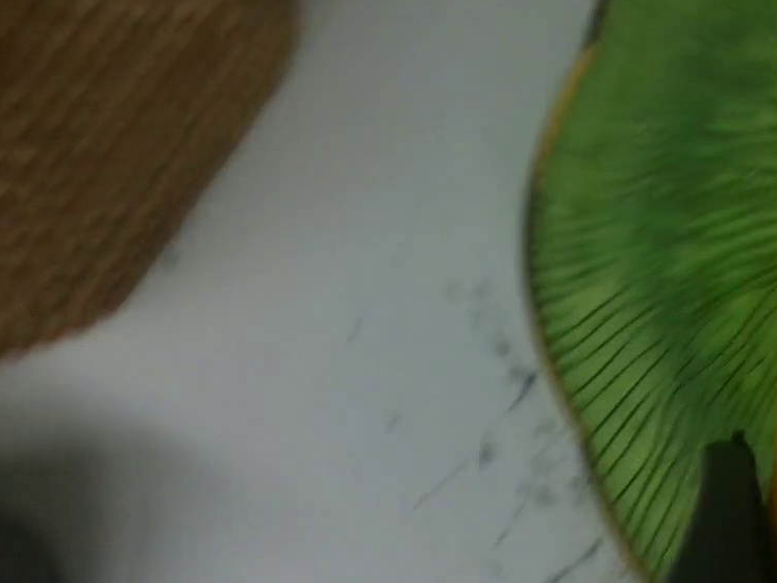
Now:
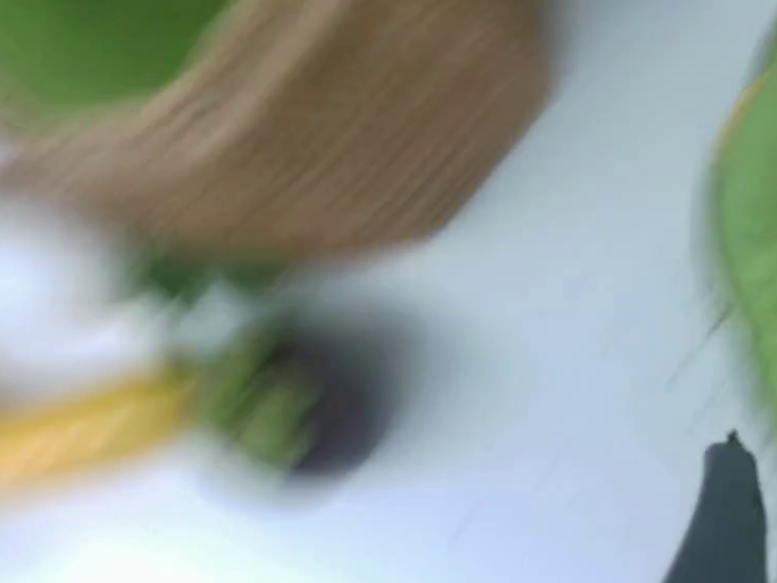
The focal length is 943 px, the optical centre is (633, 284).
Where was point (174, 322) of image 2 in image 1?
out of view
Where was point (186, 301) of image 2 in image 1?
out of view
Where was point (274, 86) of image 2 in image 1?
out of view
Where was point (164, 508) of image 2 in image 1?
out of view
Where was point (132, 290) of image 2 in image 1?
out of view
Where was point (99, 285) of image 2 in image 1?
out of view
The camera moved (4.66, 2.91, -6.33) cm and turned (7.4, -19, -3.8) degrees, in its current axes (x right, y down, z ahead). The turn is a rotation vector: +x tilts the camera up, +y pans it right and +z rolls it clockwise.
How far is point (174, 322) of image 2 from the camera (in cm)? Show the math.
In image 1: out of view, so can't triangulate
Estimated depth ≈ 39.2 cm
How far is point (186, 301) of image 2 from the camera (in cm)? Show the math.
In image 1: out of view, so can't triangulate
Estimated depth ≈ 39.3 cm
